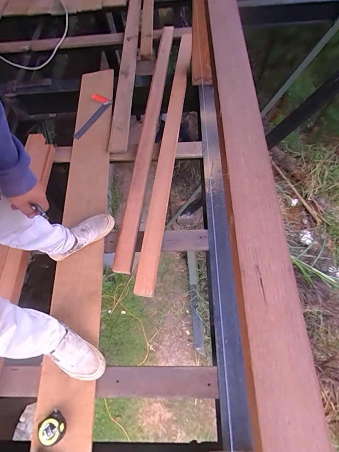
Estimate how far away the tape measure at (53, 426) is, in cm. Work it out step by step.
Edges: (53, 410), (53, 445)
Real size ≈ 10.6 cm
Size in pixels = 445 - 410 = 35 px
Focal length ≈ 260 px
Distance from the camera = focal length · real size / size in pixels = 260 · 10.6 / 35 = 78.7 cm
